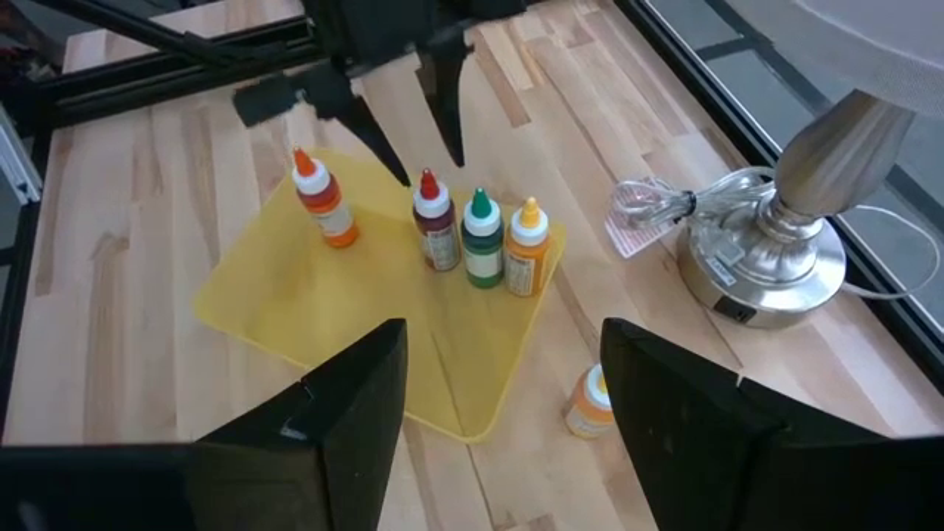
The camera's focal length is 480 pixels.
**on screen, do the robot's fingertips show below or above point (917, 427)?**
Above.

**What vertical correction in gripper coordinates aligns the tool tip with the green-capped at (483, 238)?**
Down 5.6 cm.

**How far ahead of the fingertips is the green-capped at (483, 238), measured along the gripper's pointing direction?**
~25.4 cm.

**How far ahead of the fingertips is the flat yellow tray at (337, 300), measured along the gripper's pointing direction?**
~30.3 cm.

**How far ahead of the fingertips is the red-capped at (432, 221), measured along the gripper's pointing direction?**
~27.1 cm.

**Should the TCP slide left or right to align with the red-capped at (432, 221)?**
Left.

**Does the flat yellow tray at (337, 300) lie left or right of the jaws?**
Left.

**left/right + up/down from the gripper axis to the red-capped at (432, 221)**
Left 3.9 cm / down 4.7 cm.

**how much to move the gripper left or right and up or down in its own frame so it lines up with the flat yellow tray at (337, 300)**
Left 13.2 cm / down 13.0 cm.

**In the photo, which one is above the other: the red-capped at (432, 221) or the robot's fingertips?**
The red-capped at (432, 221).

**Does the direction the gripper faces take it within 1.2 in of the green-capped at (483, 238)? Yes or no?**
No.

